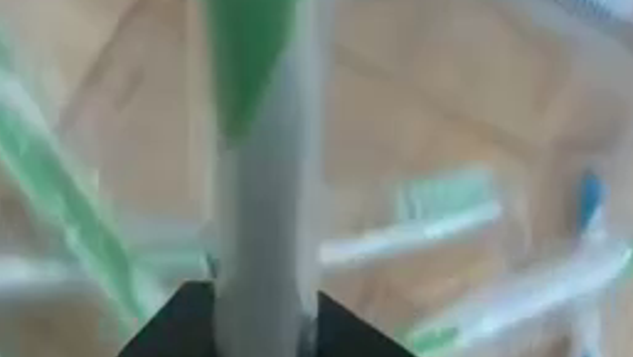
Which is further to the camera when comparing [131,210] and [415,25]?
[415,25]

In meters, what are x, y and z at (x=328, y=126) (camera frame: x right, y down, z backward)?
(0.003, -0.016, -0.244)

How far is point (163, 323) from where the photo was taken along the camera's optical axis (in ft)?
0.286

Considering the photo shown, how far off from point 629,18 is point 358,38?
0.107 meters

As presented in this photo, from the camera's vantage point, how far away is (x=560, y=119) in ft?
0.923

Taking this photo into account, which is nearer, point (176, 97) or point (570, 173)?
point (176, 97)

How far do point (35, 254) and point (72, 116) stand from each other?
0.128 ft

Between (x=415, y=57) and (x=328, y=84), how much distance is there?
0.032 meters

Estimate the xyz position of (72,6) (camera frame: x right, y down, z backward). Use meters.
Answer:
(-0.068, -0.048, -0.215)

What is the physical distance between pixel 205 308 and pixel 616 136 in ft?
0.750

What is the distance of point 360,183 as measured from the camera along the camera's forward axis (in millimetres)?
246

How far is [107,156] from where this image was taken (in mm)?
213

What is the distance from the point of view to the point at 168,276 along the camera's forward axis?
212 mm

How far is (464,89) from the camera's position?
0.876ft

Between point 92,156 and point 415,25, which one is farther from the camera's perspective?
point 415,25

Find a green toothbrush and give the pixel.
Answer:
(245, 1)

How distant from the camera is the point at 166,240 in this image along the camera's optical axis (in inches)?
8.49

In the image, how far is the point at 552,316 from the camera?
26.8 centimetres
